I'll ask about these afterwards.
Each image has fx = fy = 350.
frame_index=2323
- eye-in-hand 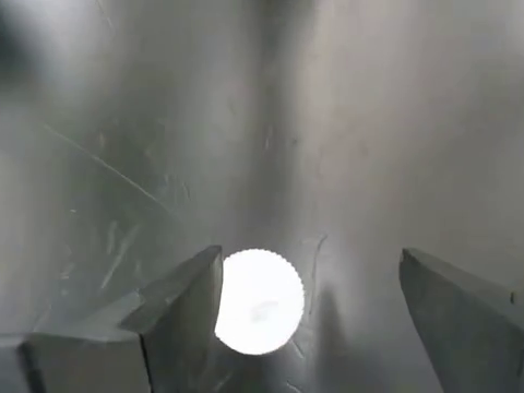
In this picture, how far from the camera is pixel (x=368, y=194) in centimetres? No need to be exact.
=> 19 centimetres
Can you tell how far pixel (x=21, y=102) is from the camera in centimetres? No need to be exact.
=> 21 centimetres
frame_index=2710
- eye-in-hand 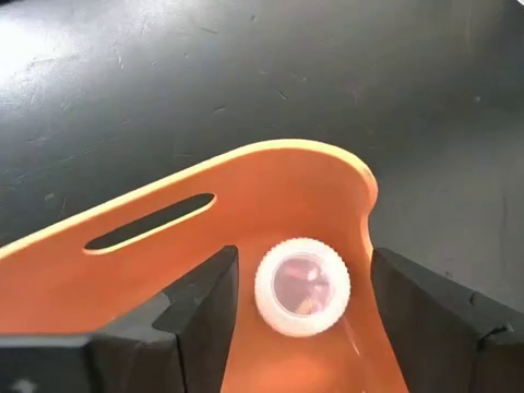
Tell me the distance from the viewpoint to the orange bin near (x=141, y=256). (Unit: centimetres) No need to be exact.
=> 16 centimetres
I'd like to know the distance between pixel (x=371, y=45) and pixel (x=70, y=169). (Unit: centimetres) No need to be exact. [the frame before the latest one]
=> 20 centimetres
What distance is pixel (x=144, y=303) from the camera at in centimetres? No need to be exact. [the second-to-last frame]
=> 7 centimetres
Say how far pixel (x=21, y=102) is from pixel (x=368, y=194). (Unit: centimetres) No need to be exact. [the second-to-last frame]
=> 20 centimetres
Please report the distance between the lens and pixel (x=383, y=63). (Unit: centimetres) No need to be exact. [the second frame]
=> 22 centimetres
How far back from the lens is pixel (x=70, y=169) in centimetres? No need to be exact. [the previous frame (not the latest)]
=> 20 centimetres
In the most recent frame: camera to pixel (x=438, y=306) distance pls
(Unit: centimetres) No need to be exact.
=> 7 centimetres
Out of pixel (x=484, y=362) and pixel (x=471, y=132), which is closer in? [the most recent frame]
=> pixel (x=484, y=362)
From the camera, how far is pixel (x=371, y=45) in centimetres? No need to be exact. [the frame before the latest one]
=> 23 centimetres
